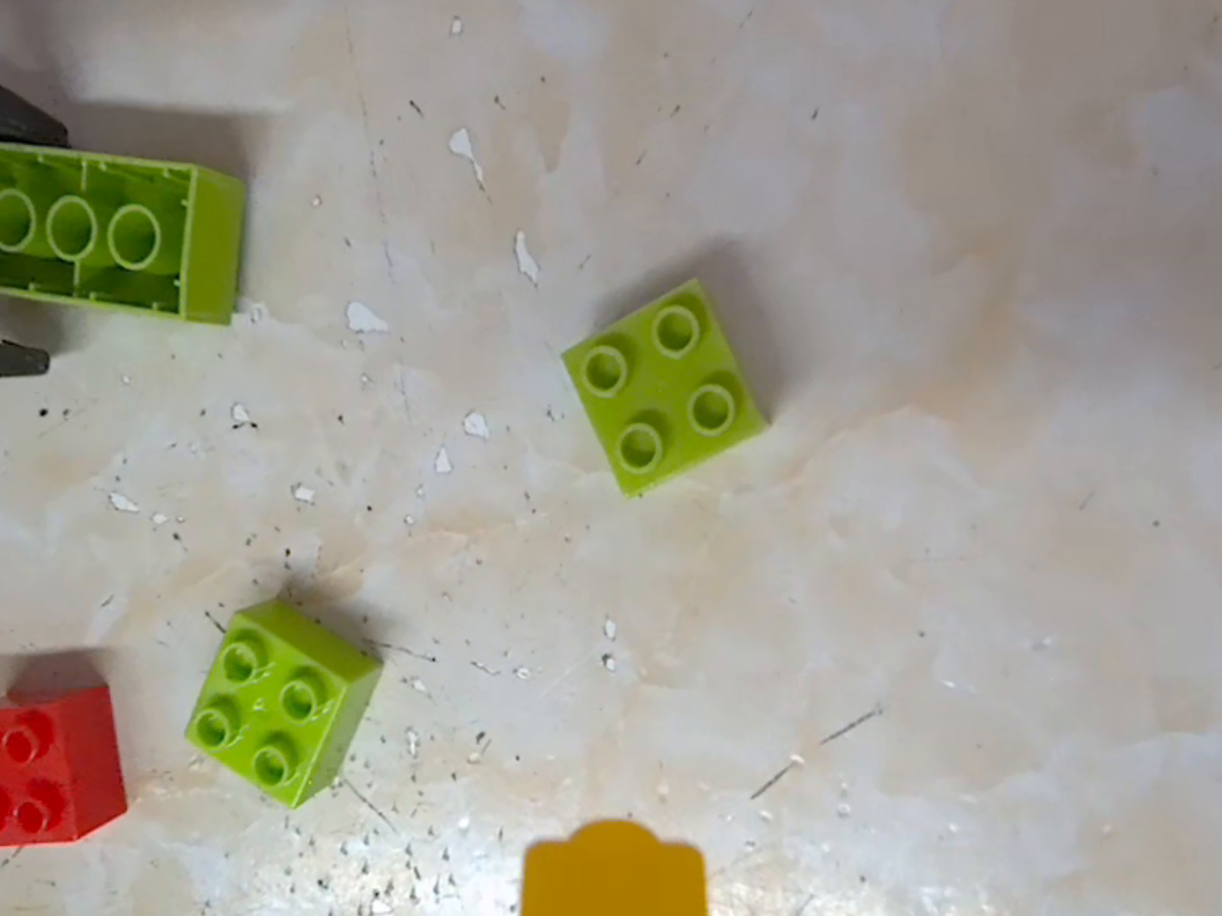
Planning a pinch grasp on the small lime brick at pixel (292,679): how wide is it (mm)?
34 millimetres.
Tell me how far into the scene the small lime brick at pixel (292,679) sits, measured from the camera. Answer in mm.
244 millimetres.
